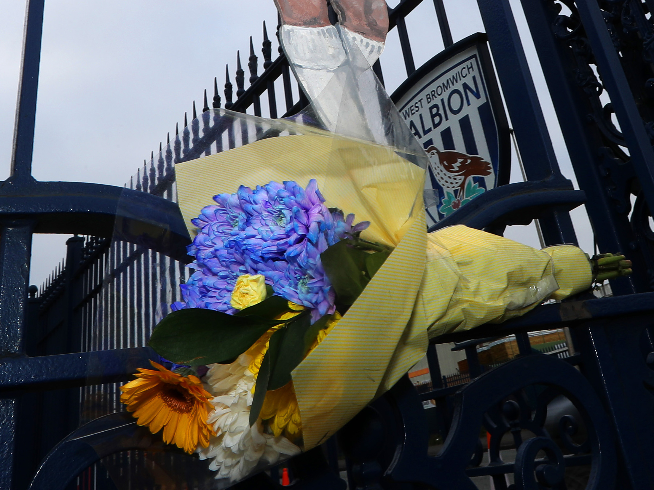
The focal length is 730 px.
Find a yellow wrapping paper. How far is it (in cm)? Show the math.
Position in the image: (404, 279)
Edge pixels: (201, 158), (505, 318)
Span in the image = sqrt((505 - 201)^2 + (318 - 158)^2) = 344 px
Actual span: about 33.8 cm
Depth = focal length * actual span / span in the image = 730 * 33.8 / 344 = 71.7 cm
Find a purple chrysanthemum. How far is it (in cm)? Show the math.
Position in the image: (266, 246)
Edge pixels: (191, 265), (366, 222)
Span in the image = sqrt((366 - 191)^2 + (265 - 222)^2) = 180 px
Actual span: about 16.6 cm
Depth = focal length * actual span / span in the image = 730 * 16.6 / 180 = 67.3 cm
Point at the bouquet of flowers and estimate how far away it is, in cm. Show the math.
Position in the image: (318, 280)
Edge pixels: (141, 421), (427, 163)
Span in the image = sqrt((427 - 141)^2 + (421 - 163)^2) = 385 px
Actual span: about 35.5 cm
Depth = focal length * actual span / span in the image = 730 * 35.5 / 385 = 67.3 cm
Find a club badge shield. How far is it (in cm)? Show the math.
Position in the image: (458, 125)
Edge pixels: (454, 44), (460, 206)
Span in the image = sqrt((460 - 454)^2 + (206 - 44)^2) = 162 px
Actual span: about 30.7 cm
Depth = focal length * actual span / span in the image = 730 * 30.7 / 162 = 138.3 cm
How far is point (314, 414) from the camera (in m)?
0.623
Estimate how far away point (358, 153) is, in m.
0.723
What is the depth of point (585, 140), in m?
1.315
